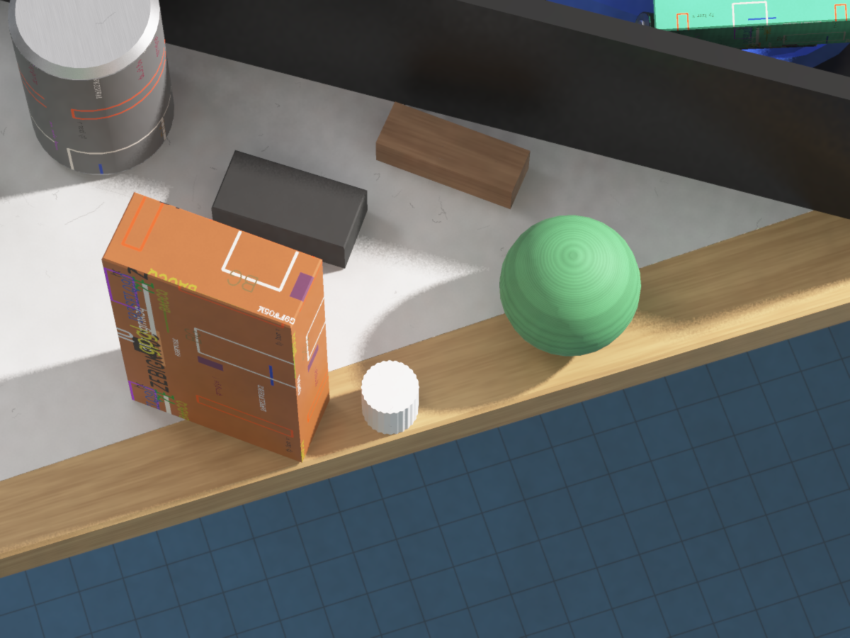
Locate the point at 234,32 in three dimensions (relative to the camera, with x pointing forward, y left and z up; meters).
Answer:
(1.493, 0.098, 0.148)

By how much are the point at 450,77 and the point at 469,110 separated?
3.2cm

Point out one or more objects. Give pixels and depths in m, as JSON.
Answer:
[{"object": "block", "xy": [452, 155], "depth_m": 1.478}, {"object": "cap", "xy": [389, 397], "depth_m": 1.415}]

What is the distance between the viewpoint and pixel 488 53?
4.717ft

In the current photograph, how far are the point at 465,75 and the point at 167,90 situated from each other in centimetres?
15.2

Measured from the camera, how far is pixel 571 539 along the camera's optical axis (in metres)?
2.21

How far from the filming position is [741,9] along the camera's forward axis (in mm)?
1403

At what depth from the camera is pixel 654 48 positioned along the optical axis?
139.0 centimetres

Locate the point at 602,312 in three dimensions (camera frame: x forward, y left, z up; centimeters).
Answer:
(140.3, -8.6, 0.3)

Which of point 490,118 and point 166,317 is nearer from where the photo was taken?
point 166,317

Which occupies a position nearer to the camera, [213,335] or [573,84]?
[213,335]

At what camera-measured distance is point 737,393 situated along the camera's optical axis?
89.05 inches

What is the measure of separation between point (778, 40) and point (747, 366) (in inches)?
33.89

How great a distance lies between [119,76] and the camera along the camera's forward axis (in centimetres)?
140.3

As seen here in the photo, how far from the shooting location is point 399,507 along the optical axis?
2221 millimetres

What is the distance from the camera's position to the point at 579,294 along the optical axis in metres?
1.40

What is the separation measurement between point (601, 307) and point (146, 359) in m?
0.22

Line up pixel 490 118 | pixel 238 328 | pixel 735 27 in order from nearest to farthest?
pixel 238 328
pixel 735 27
pixel 490 118
